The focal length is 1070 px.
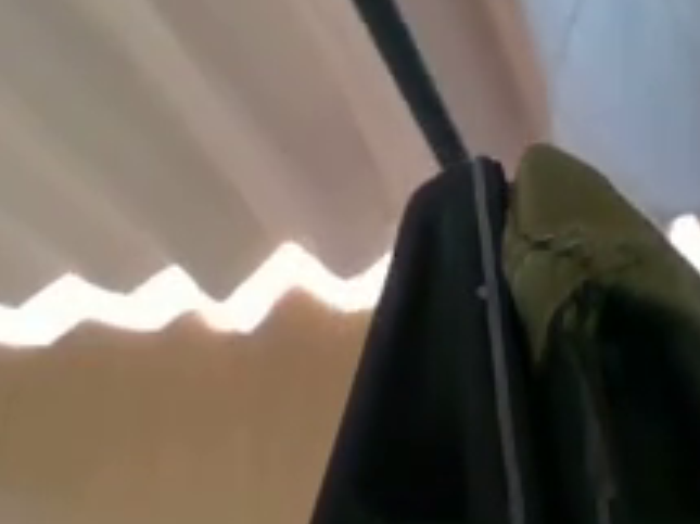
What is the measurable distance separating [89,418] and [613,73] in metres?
0.99

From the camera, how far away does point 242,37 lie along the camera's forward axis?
40.65 inches

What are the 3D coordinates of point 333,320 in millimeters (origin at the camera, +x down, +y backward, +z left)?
(79, -1433, 20)

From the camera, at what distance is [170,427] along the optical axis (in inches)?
57.72

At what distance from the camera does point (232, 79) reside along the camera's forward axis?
3.570ft

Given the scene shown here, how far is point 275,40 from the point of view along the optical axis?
40.84 inches

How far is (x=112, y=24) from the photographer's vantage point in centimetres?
101.4

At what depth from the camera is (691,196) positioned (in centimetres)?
85.0

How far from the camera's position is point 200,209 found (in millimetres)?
1312

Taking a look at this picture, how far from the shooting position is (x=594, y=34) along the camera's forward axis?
0.78 m

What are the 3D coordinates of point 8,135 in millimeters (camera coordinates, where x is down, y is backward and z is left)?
(-137, -1171, 367)

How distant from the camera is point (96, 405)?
60.28 inches

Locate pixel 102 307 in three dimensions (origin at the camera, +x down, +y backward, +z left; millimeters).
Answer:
(65, -1531, 347)
